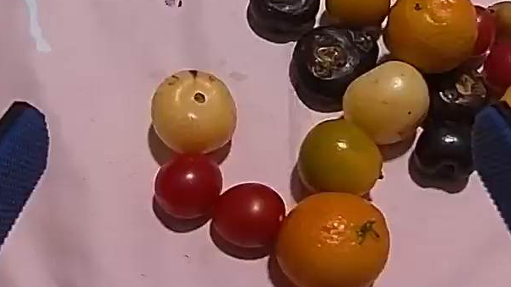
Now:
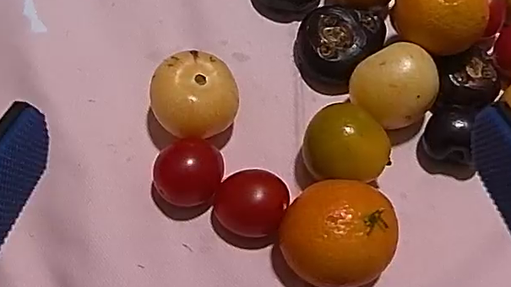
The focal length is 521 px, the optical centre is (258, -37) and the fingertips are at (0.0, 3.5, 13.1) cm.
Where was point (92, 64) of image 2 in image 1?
[95, 83]
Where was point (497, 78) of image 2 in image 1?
[486, 94]
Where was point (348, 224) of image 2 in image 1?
[341, 234]
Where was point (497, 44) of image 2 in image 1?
[487, 61]
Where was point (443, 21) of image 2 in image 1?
[433, 40]
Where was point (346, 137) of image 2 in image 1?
[340, 151]
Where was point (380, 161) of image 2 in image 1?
[372, 175]
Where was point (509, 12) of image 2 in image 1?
[499, 31]
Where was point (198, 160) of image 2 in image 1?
[197, 175]
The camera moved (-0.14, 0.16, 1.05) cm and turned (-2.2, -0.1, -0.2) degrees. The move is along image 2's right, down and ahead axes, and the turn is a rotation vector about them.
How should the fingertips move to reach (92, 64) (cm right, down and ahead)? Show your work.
Match in image 1: (95, 83)
Lens distortion: too large to triangulate
Depth by eye ~ 25.9 cm
Right of the camera ~ -8.7 cm
Down from the camera ~ 5.3 cm
Offset = (right, down, depth) - fingertips = (-8.7, 5.3, 25.9) - (0.0, 3.5, 13.1) = (-8.7, 1.8, 12.8) cm
If I closed now, would that point be between the fingertips? no
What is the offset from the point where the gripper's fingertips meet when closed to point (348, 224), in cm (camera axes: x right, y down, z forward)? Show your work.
Match in image 1: (341, 234)
Lens distortion: too large to triangulate
Depth by eye ~ 16.9 cm
Right of the camera ~ 3.2 cm
Down from the camera ~ 9.4 cm
Offset = (right, down, depth) - fingertips = (3.2, 9.4, 16.9) - (0.0, 3.5, 13.1) = (3.2, 5.9, 3.8) cm
If I closed now, would that point be between the fingertips? no
